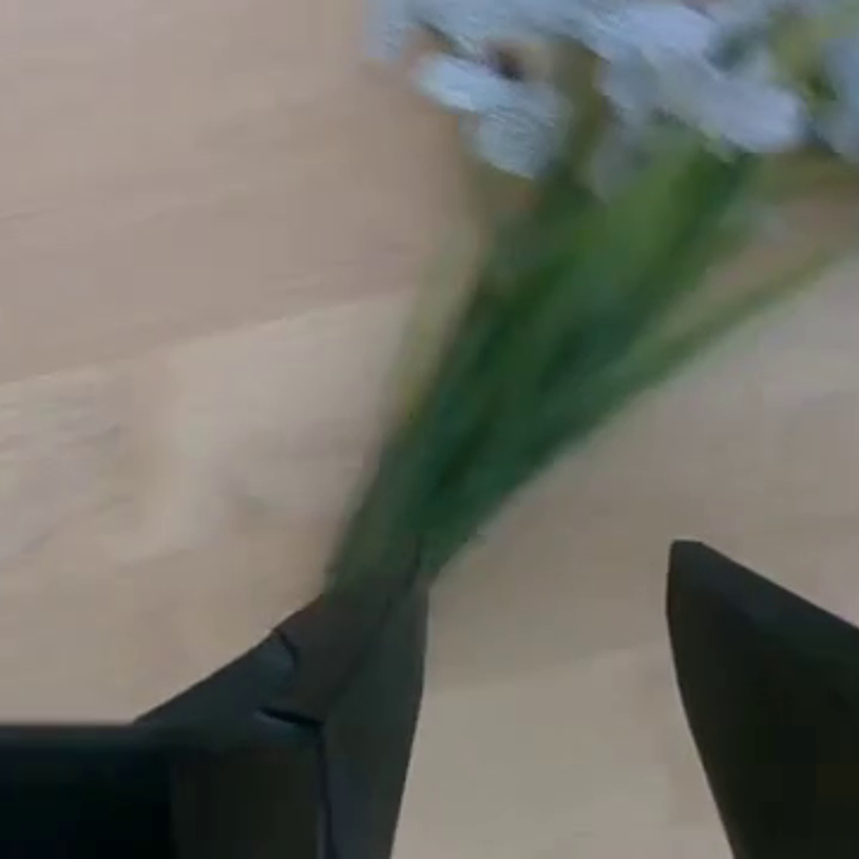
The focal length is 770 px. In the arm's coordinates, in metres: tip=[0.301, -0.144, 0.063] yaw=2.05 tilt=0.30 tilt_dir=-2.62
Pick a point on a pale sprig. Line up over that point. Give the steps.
Pale sprig: at (764, 75)
Spot straight below the gripper: (528, 487)
Error right in the image ≈ 0.049 m
Error up in the image ≈ 0.092 m
Image right, in the arm's axes = (cos(yaw), sin(yaw)) = (cos(2.05), sin(2.05)) = (-0.461, 0.887)
Image up, in the arm's axes = (-sin(yaw), cos(yaw)) = (-0.887, -0.461)
Move = error right × image right + error up × image up = 0.049 × (-0.461, 0.887) + 0.092 × (-0.887, -0.461) = (-0.104, 0.001) m
Target = tip + move = (0.301, -0.144) + (-0.104, 0.001) = (0.197, -0.143) m
Length of the move = √((-0.104)² + 0.001²) = 0.104 m
Already lined up (within 0.02 m)? 0.104 ≥ 0.02, so no
